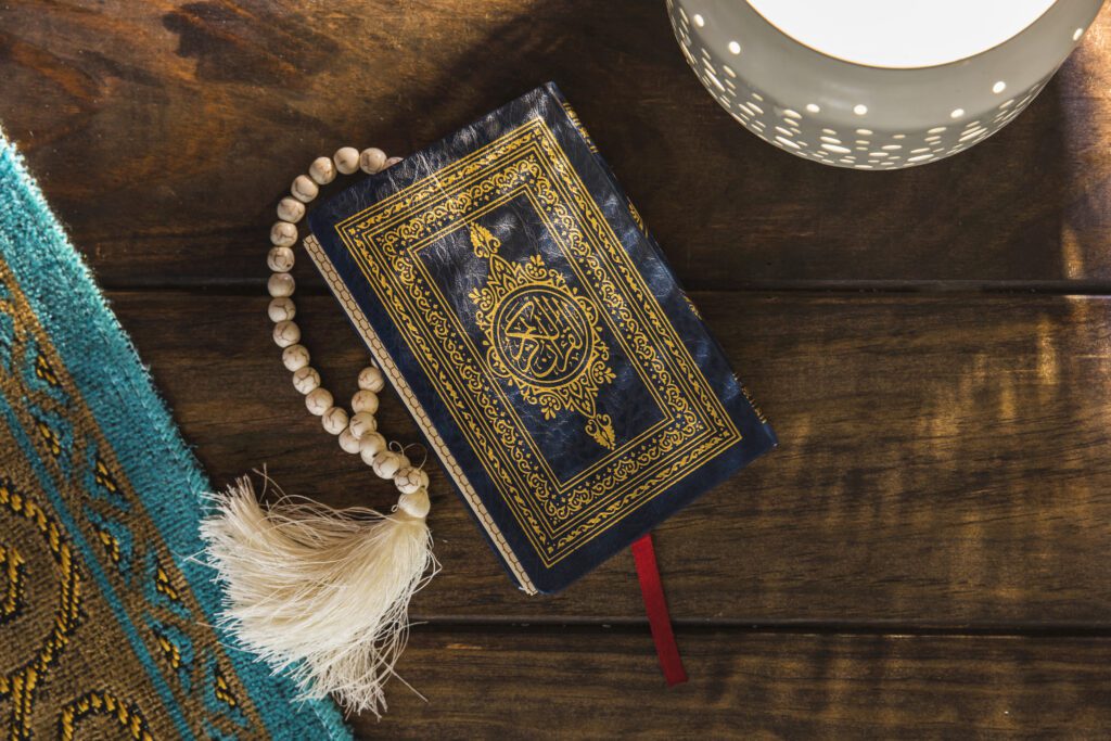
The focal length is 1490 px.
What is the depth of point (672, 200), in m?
0.499
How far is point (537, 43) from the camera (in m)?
0.497
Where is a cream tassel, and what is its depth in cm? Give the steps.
Pixel: (321, 587)
Opposite edges: (215, 513), (404, 644)
Apparent size = √((404 − 215)² + (644 − 513)²) = 230 px
Physical size ≈ 7.5 cm
Distance from the camera = focal length × physical size / apparent size = 1490 × 7.5 / 230 = 48.6 cm
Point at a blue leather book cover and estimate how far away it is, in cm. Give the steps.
Pixel: (537, 336)
Opposite edges: (417, 154), (656, 523)
Apparent size = √((656 − 417)² + (523 − 154)²) = 440 px
Physical size ≈ 14.2 cm
Distance from the camera = focal length × physical size / apparent size = 1490 × 14.2 / 440 = 48.1 cm
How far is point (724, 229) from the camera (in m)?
0.499
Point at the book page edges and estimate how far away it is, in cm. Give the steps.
Pixel: (417, 408)
Opposite edges: (307, 238), (530, 591)
Apparent size = √((530 − 307)² + (591 − 238)²) = 418 px
Physical size ≈ 13.4 cm
Distance from the camera = focal length × physical size / apparent size = 1490 × 13.4 / 418 = 47.8 cm
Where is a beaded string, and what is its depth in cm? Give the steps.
Pixel: (296, 354)
Opposite edges: (299, 177), (404, 494)
Apparent size = √((404 − 299)² + (494 − 177)²) = 334 px
Physical size ≈ 10.9 cm
Distance from the camera = focal length × physical size / apparent size = 1490 × 10.9 / 334 = 48.6 cm
